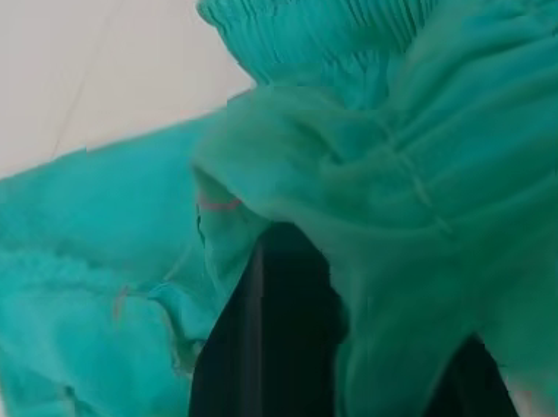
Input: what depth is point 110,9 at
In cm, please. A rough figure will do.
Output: 28 cm.
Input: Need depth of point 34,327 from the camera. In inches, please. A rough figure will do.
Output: 8 in.
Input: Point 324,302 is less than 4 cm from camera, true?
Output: No.
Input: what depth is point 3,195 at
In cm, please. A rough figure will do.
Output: 22 cm.
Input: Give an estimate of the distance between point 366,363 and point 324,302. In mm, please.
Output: 8 mm.
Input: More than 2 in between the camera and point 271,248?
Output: Yes.
